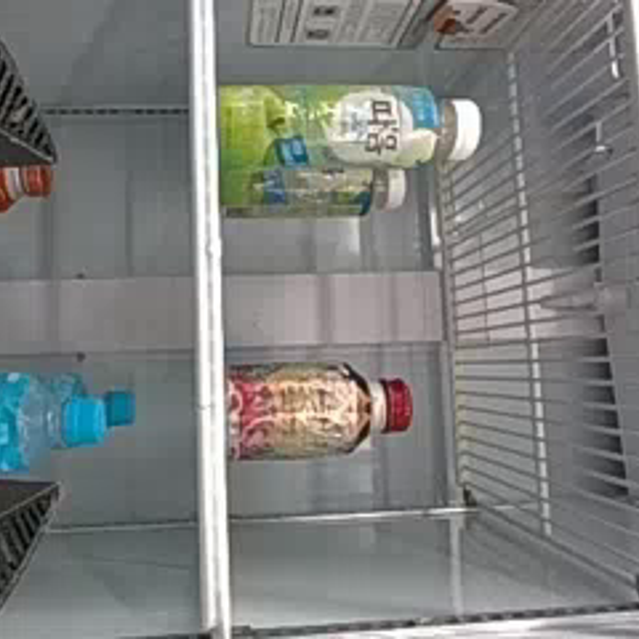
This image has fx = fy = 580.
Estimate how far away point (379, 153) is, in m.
0.372
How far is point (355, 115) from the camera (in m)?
0.364
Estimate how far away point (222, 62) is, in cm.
56.6
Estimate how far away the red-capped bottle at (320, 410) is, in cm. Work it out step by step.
Actual span: about 6.0 cm
Edges: (320, 366), (320, 456)
Apparent span = 456 - 366 = 90 px
Depth = focal length * actual span / apparent span = 580 * 6.0 / 90 = 38.7 cm
